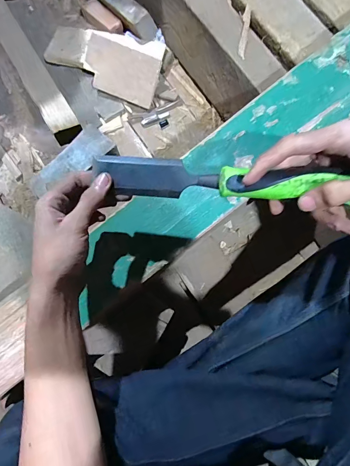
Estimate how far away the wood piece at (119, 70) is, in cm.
59.2
